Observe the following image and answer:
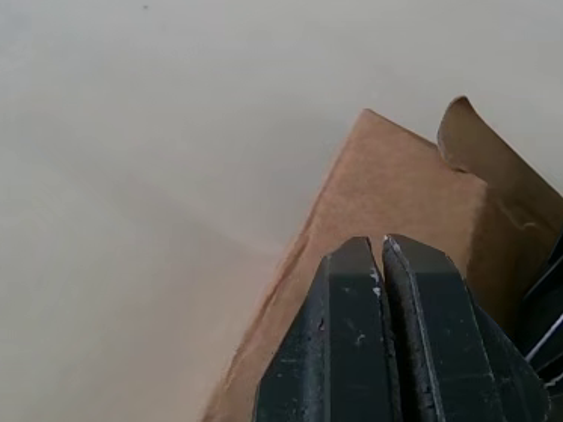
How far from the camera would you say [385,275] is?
0.272ft

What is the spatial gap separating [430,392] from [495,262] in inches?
2.47

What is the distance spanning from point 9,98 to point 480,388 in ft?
0.562

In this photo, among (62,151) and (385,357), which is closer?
(385,357)

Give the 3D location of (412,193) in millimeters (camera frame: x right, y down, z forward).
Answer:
(27, -4, 122)

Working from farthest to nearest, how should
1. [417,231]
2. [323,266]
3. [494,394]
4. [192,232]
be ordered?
1. [192,232]
2. [417,231]
3. [323,266]
4. [494,394]

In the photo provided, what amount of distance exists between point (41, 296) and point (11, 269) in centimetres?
1.1

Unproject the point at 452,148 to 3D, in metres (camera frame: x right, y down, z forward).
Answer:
(0.039, -0.014, 0.133)

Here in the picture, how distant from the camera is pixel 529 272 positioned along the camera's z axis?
0.409 ft

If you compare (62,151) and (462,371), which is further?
(62,151)

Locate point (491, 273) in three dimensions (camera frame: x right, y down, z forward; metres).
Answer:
(0.040, 0.012, 0.111)

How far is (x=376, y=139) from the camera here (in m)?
0.136

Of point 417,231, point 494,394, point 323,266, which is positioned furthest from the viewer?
point 417,231

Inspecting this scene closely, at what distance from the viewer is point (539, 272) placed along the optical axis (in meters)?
0.121

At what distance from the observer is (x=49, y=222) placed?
164 mm

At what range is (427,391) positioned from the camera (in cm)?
5.9

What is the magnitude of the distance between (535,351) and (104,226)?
0.117m

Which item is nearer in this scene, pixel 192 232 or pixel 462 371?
pixel 462 371

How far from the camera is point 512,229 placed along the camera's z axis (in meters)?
0.126

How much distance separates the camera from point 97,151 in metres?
0.185

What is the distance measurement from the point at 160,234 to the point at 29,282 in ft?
0.121

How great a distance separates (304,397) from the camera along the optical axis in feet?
0.203
